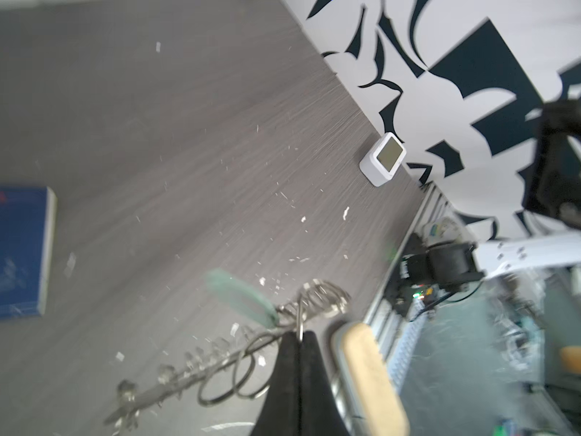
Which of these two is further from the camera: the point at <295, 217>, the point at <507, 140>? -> point at <507, 140>
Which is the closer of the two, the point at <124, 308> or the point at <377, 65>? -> point at <124, 308>
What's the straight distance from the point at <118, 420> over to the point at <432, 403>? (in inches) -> 20.8
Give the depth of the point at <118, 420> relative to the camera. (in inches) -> 11.0
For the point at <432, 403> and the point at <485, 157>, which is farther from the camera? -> point at <485, 157>
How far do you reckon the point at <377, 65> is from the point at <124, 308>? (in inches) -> 29.1
